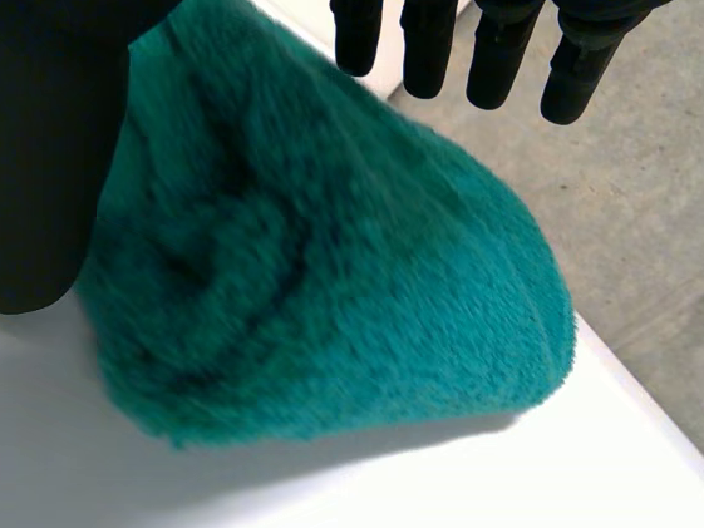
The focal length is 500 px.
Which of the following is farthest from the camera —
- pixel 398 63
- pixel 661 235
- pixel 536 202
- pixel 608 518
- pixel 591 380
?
pixel 398 63

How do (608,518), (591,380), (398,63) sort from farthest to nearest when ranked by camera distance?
(398,63)
(591,380)
(608,518)

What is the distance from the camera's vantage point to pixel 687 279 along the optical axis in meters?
0.605

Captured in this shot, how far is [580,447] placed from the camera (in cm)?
27.4

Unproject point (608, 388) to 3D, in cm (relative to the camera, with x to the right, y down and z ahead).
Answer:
(22.3, 10.8, 43.4)

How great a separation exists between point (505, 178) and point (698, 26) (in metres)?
0.294

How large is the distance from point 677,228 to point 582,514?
52.5 cm

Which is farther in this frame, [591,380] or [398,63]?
[398,63]

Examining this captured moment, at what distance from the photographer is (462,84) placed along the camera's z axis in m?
0.842

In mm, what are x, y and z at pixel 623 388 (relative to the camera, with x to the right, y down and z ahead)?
(269, 123, 495)

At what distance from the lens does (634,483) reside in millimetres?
294

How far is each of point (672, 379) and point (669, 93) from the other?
0.362m

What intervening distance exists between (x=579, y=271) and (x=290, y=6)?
55.2cm

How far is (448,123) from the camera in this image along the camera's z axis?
0.847 metres

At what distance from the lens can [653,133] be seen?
0.654 metres

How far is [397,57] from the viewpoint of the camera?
85.7 cm

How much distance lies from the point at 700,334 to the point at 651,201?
173mm

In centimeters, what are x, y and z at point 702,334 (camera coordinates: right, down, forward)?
(40.9, 8.2, 58.7)

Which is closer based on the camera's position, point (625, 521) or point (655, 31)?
point (625, 521)

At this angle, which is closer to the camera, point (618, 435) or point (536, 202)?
point (618, 435)

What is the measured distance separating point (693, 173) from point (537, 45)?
302 millimetres

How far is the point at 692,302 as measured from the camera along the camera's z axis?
0.599 metres

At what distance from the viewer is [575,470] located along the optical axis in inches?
9.59
